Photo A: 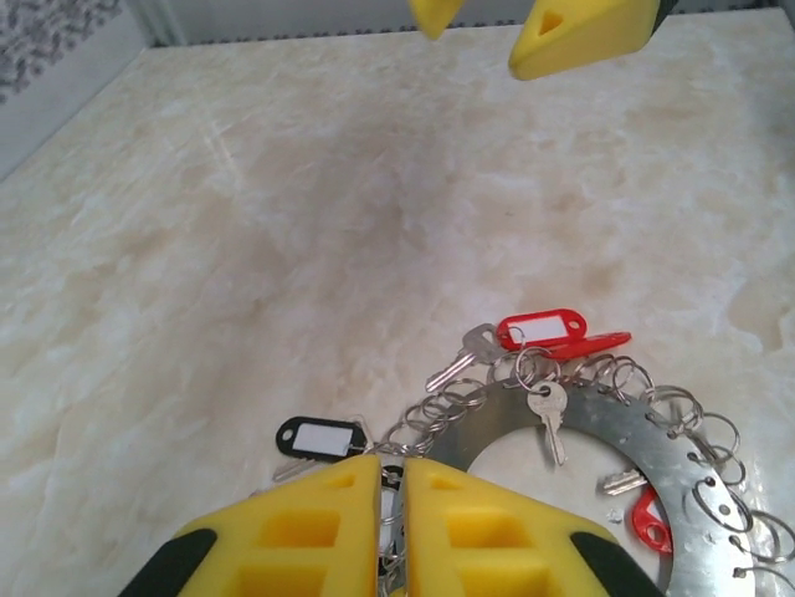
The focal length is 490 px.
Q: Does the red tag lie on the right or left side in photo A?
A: Right
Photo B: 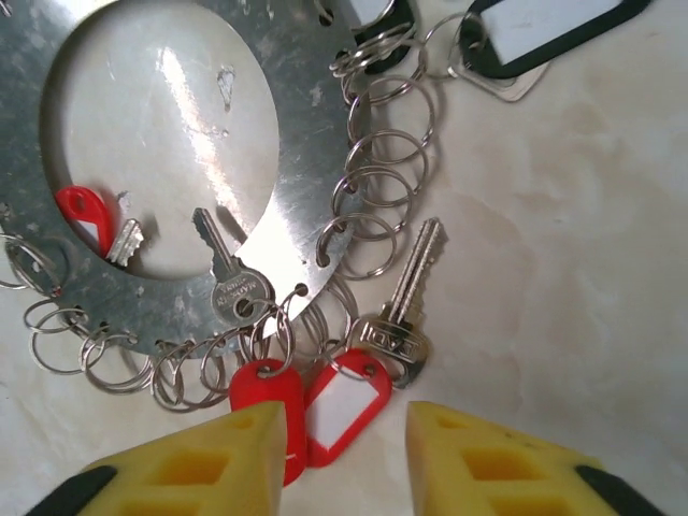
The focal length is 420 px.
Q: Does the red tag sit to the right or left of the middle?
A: Left
